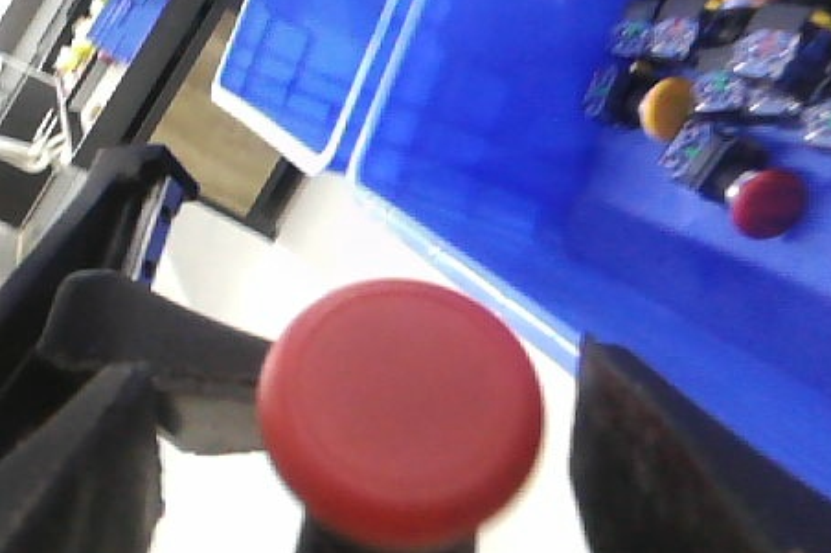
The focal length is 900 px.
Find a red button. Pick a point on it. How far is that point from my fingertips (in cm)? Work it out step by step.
Where the fingertips would meet: at (368, 422), depth ≈ 11.7 cm
Red button: at (398, 395), depth ≈ 11.8 cm
Ahead = object depth - fingertip depth = 11.8 - 11.7 = 0.1 cm
Right of the fingertips ≈ 0.4 cm
Down from the fingertips ≈ -0.3 cm
Straight-line distance = √(ahead² + right² + down²) = √(0.1² + 0.4² + (-0.3)²) = 0.5 cm
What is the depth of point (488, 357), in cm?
12.2
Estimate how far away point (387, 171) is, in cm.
56.5
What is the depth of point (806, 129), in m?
0.44
